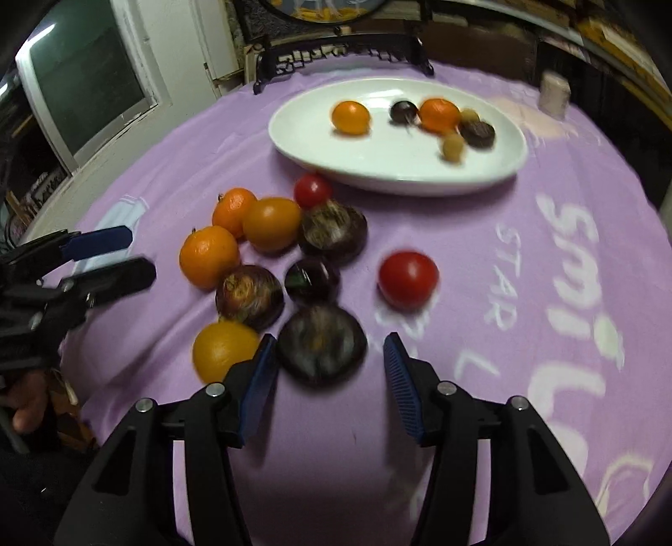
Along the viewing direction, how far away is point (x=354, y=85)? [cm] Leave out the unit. 27.8
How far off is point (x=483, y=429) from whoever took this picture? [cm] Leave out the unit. 6.1
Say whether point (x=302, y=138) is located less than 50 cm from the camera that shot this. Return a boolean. true
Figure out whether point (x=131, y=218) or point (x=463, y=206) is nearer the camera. point (x=463, y=206)
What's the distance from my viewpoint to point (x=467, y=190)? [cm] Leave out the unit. 15.2
